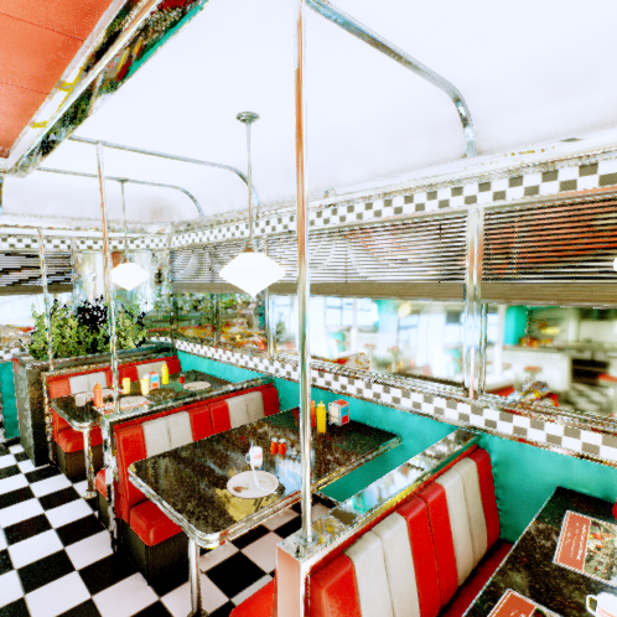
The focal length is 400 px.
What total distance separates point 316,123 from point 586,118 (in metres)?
1.44

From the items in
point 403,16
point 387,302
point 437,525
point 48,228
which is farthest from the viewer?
point 48,228

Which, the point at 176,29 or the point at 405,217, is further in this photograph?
the point at 405,217

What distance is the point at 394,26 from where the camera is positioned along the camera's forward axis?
1.64 m

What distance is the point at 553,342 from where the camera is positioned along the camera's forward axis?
93.6 inches

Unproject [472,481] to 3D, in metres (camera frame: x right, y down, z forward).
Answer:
(0.95, 1.02, 2.40)

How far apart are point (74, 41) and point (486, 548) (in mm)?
3469

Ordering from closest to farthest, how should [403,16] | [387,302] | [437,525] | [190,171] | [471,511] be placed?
[403,16], [437,525], [471,511], [387,302], [190,171]

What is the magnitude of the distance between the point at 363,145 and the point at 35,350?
14.5 feet

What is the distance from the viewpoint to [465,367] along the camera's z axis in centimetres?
269

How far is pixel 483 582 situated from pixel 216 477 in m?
1.58

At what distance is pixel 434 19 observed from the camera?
161 centimetres

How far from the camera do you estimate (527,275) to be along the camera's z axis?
8.01 feet

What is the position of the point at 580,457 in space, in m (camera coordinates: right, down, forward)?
(1.47, 0.82, 2.28)

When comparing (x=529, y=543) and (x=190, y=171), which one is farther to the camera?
(x=190, y=171)

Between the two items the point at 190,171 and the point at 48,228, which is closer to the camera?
the point at 190,171

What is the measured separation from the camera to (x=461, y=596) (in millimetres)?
2102

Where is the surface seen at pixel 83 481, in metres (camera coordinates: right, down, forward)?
(-2.39, 1.84, 3.97)

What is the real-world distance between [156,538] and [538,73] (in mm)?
3518

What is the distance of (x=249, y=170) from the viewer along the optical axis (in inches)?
97.2

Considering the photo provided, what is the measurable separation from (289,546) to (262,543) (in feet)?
6.18

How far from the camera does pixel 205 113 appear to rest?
2368 millimetres

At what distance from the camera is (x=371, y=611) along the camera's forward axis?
1622 mm
